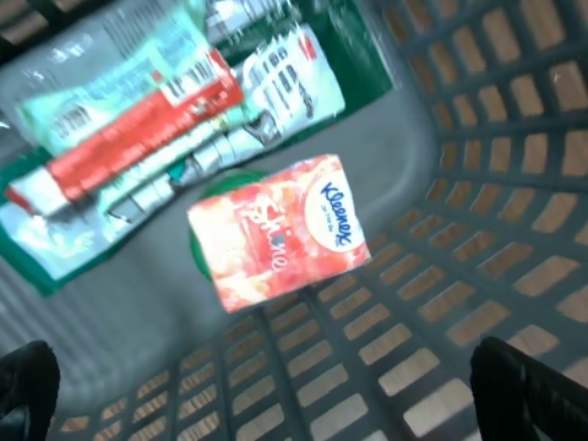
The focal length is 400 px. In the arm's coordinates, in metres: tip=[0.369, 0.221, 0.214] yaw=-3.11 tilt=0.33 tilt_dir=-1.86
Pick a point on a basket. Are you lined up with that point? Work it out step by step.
Basket: pixel (497, 157)
Going straight down, the gripper lands at: (241, 265)
Error right in the picture ≈ 0.152 m
Error up in the picture ≈ 0.051 m
Picture right, in the arm's axes = (cos(yaw), sin(yaw)) = (cos(-3.11), sin(-3.11)) = (-1.000, -0.032)
Picture up, in the arm's axes = (-sin(yaw), cos(yaw)) = (0.032, -1.000)
Move = error right × picture right + error up × picture up = 0.152 × (-1.000, -0.032) + 0.051 × (0.032, -1.000) = (-0.150, -0.056) m
Target = tip + move = (0.369, 0.221) + (-0.150, -0.056) = (0.219, 0.165) m
Distance to move = √((-0.150)² + (-0.056)²) = 0.160 m
Lined up (within 0.02 m)? 0.160 ≥ 0.02, so no
